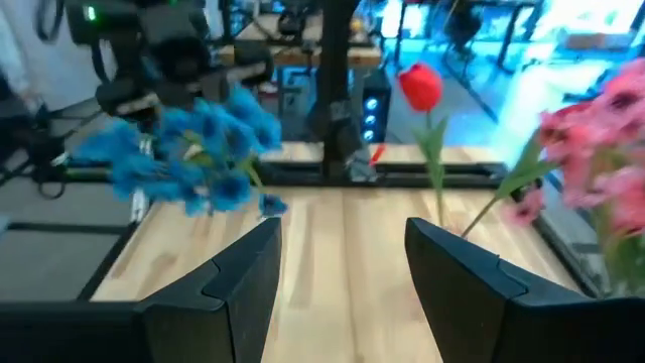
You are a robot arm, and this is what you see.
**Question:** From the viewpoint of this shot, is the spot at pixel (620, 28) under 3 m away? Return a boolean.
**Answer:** false

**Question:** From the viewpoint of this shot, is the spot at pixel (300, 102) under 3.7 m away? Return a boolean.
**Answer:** true

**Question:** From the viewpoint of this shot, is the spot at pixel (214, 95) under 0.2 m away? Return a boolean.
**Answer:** false

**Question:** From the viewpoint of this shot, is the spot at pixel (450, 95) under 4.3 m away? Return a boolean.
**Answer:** true

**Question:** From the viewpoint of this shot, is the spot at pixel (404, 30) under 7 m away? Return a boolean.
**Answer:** true

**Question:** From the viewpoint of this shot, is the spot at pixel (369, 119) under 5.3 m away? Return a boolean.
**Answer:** true

